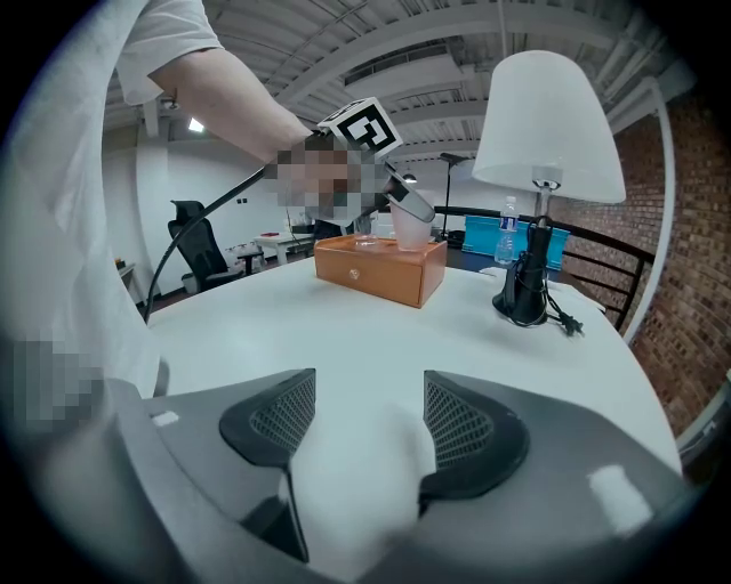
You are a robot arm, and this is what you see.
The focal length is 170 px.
Query: Let me know the depth of the box located at (379, 270). No need to be exact. Write numbers in words.
Result: twenty-seven centimetres
Query: the point at (347, 300) or the point at (481, 281) nearer to camera
Result: the point at (347, 300)
Query: More than 6.4 centimetres between the camera and the point at (394, 431)? Answer yes or no.
Result: yes
Query: How far into the scene is the point at (270, 373), counting from the camera? No need to be exact. Write numbers in words.
Result: fifteen centimetres
Query: Give me the direct distance from the point at (347, 300) to the box located at (379, 270). No need to be exact. Write numbers in words.
Result: seven centimetres
